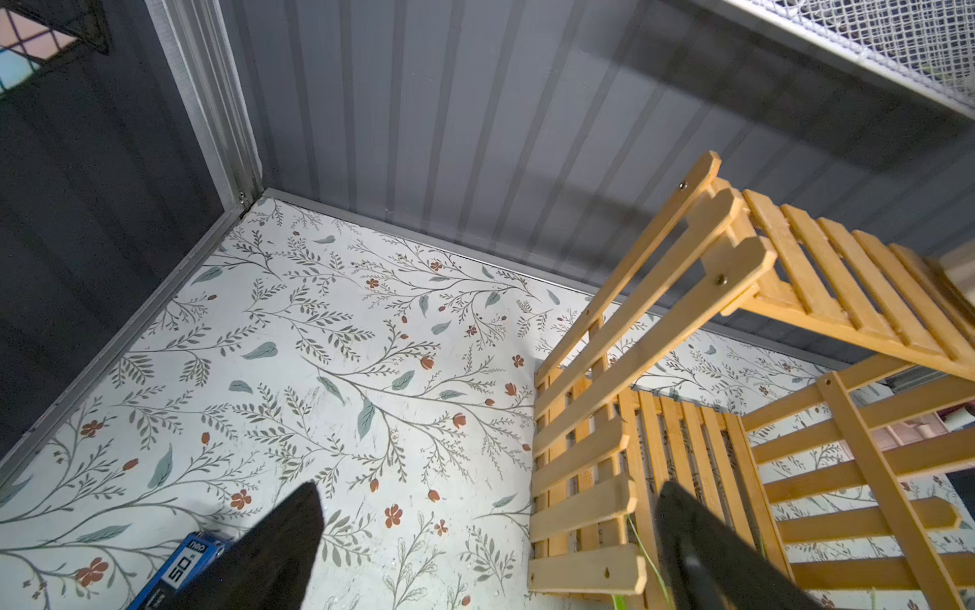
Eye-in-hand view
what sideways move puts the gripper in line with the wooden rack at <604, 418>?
right 9.1 centimeters
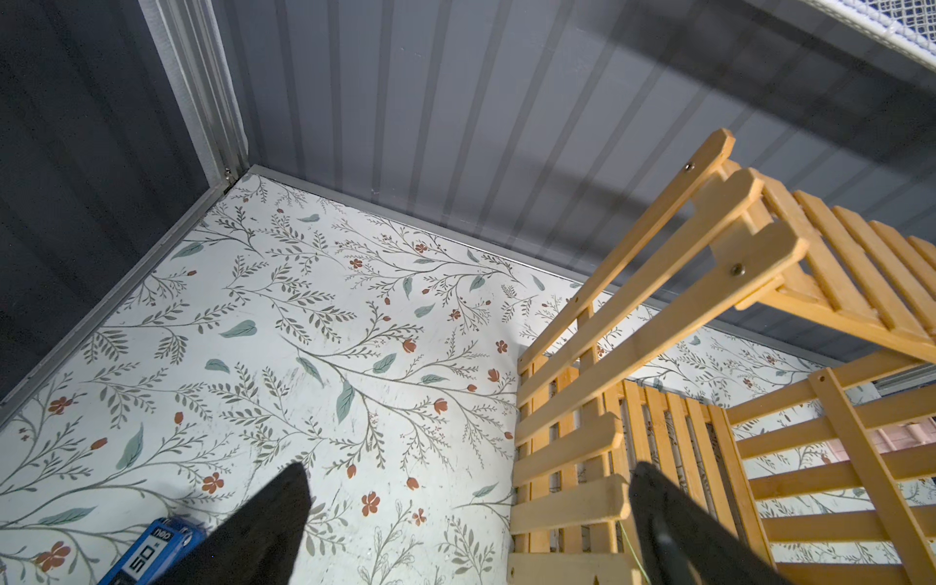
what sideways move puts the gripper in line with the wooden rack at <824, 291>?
right 16.8 centimeters
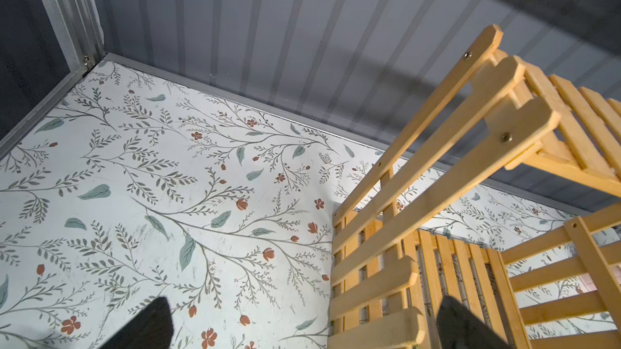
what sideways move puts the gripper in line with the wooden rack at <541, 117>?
right 12.2 centimeters
